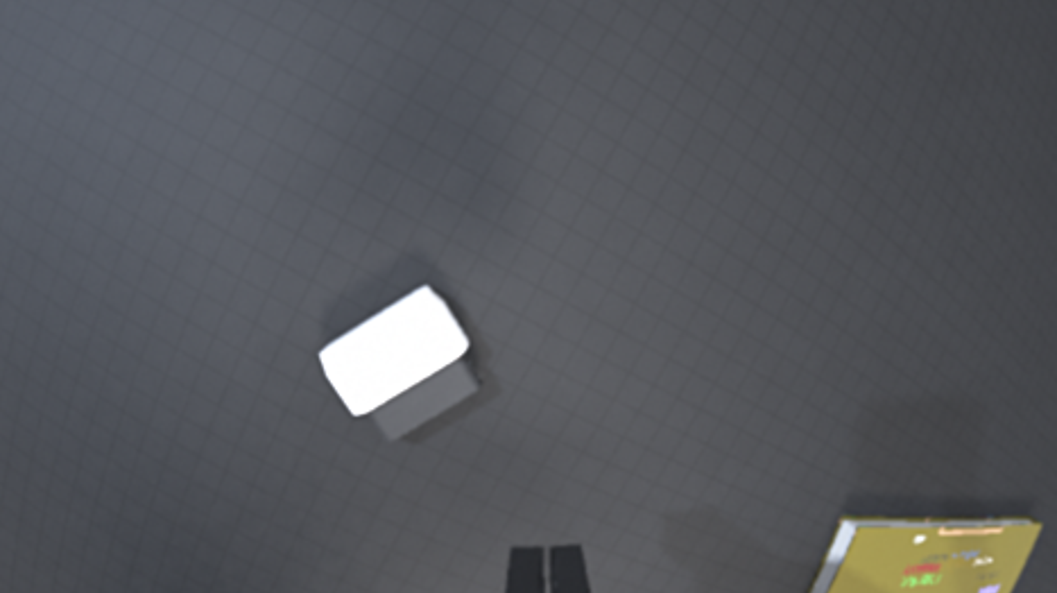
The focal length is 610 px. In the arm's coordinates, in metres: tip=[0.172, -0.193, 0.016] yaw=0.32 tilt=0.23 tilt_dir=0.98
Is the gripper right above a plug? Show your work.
Plug: at (404, 365)
Spot straight below the gripper: (502, 446)
Offset right in the image ≈ -0.027 m
Offset up in the image ≈ 0.031 m
Image right, in the arm's axes = (cos(yaw), sin(yaw)) = (cos(0.32), sin(0.32)) = (0.949, 0.315)
Image up, in the arm's axes = (-sin(yaw), cos(yaw)) = (-0.315, 0.949)
Move = offset right · image right + offset up · image up = -0.027 · (0.949, 0.315) + 0.031 · (-0.315, 0.949) = (-0.035, 0.021) m
Target = tip + move = (0.172, -0.193) + (-0.035, 0.021) = (0.137, -0.172) m
Length of the move = √((-0.035)² + 0.021²) = 0.041 m
Lined up (within 0.02 m)? 0.041 ≥ 0.02, so no
